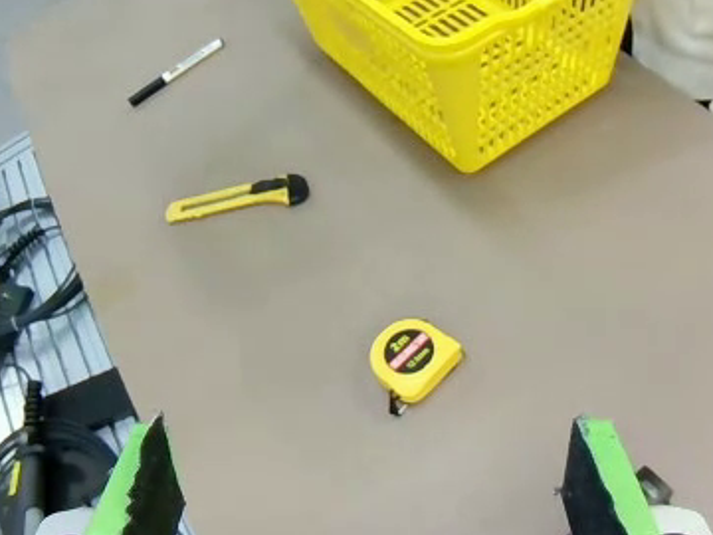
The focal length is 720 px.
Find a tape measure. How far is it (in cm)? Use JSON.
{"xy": [412, 353], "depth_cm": 53.4}
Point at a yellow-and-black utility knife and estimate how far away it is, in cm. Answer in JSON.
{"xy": [290, 189], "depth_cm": 67.7}
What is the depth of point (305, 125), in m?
0.741
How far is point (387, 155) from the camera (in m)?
0.695
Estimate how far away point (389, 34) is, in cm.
56.0
